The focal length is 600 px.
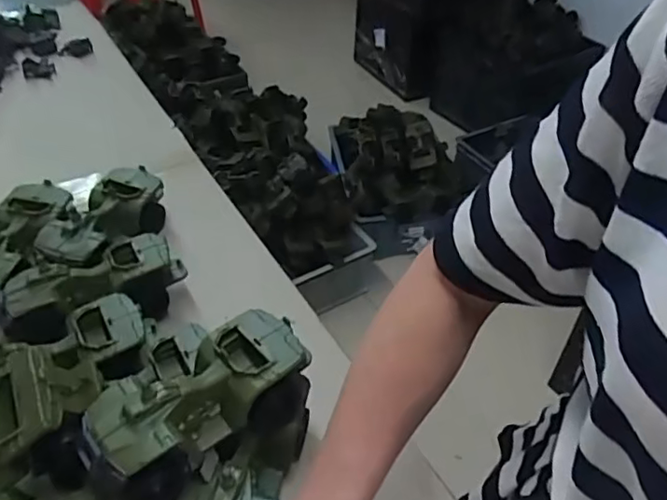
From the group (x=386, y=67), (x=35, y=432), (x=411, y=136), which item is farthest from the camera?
(x=386, y=67)

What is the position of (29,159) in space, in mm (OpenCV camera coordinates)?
(-541, -162, 1063)

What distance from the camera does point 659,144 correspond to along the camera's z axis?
24.0 centimetres

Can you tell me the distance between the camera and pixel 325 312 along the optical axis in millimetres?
1570

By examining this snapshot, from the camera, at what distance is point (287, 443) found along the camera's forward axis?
1.782 feet

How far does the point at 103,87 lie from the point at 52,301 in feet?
2.051

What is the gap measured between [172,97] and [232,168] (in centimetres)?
34.4

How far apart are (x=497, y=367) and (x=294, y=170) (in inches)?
35.53

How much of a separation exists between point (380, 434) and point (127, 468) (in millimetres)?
179

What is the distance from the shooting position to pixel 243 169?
148.3 centimetres

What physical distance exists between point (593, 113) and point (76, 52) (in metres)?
1.096

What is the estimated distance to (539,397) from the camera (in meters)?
0.773

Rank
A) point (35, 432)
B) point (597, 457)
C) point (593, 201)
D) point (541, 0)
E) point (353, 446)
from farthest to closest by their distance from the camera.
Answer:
point (541, 0) → point (35, 432) → point (353, 446) → point (593, 201) → point (597, 457)

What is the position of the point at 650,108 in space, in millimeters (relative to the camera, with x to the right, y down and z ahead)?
(128, -57, 242)

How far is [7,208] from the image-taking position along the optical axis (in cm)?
72.4

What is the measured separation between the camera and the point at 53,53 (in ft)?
3.688

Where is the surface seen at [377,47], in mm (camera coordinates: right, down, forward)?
(176, -814, 2398)

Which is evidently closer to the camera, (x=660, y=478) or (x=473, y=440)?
(x=660, y=478)

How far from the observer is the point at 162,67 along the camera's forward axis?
68.31 inches

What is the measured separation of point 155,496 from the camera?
0.448m

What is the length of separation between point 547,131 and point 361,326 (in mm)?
1353

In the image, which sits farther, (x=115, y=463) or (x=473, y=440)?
(x=473, y=440)
